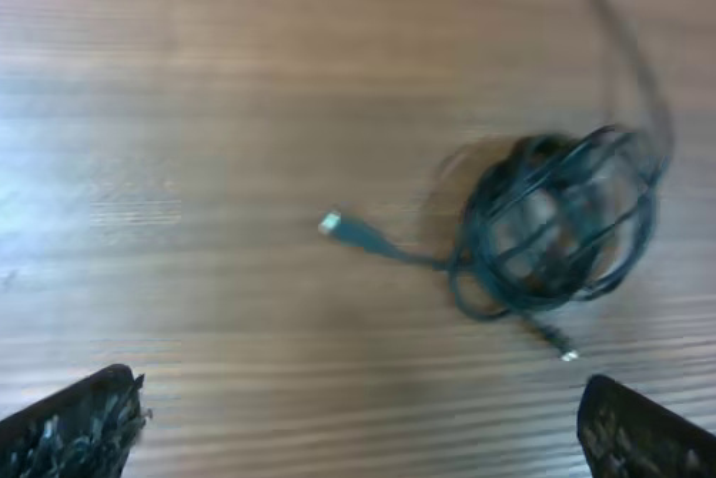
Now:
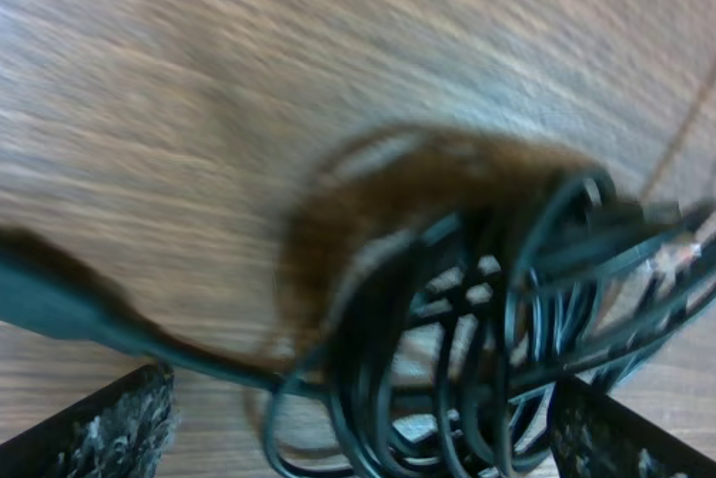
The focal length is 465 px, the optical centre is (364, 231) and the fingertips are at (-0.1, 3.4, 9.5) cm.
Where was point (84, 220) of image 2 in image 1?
[365, 208]
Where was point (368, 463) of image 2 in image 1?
[508, 287]
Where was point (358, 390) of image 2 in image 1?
[489, 250]
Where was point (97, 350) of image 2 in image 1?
[378, 258]
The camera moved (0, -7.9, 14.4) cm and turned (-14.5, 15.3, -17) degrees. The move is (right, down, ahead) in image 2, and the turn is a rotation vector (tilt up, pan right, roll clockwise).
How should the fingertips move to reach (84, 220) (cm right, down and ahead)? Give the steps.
Same point in image 1: (365, 208)
Lens distortion: small
Without the rotation = (365, 208) rotated by (14.5, -15.3, 17) degrees = (262, 66)
Disparity in x = 262 - 84 = 178 px
Pixels from centre = 262 - 364 = -102 px
Depth = (focal length * move right - pixels from centre * move ahead) / disparity = (465 * 0 - (-102) * 14.4) / 178 = (0 - (-1468.8)) / 178 = 1468.8 / 178 = 8.3 cm
Right of the camera = (x - centre x) * depth / focal length = (84 - 364) * 8.3 / 465 = -5.0 cm
Down from the camera = (y - centre y) * depth / focal length = (220 - 231) * 8.3 / 465 = -0.2 cm
From the fingertips = (right, down, depth) - fingertips = (-5.0, -0.2, 8.3) - (-0.1, 3.4, 9.5) = (-4.9, -3.6, -1.2) cm
Between the fingers? no
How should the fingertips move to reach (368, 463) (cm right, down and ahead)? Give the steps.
Same point in image 1: (508, 287)
Lens distortion: small
Without the rotation = (508, 287) rotated by (14.5, -15.3, 17) degrees = (376, 190)
Disparity in y = 190 - 463 = -273 px
Pixels from centre = 190 - 231 = -41 px
Depth = (focal length * move down - pixels from centre * move ahead) / disparity = (465 * (-7.9) - (-41) * 14.4) / (-273) = (-3673.5 - (-590.4)) / (-273) = -3083.1 / (-273) = 11.3 cm
Right of the camera = (x - centre x) * depth / focal length = (368 - 364) * 11.3 / 465 = 0.1 cm
Down from the camera = (y - centre y) * depth / focal length = (463 - 231) * 11.3 / 465 = 5.6 cm
From the fingertips = (right, down, depth) - fingertips = (0.1, 5.6, 11.3) - (-0.1, 3.4, 9.5) = (0.2, 2.2, 1.8) cm
Between the fingers? no
